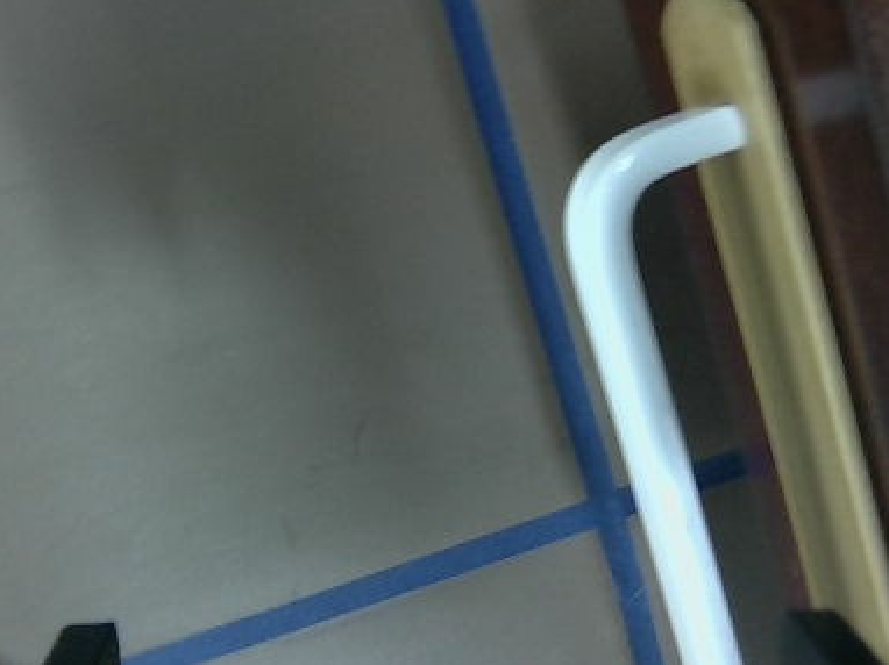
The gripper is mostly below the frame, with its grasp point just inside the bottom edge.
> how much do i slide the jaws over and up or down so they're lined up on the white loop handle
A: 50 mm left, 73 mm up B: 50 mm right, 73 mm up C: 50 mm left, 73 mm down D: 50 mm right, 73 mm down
B
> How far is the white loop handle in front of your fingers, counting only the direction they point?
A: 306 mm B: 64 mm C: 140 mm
B
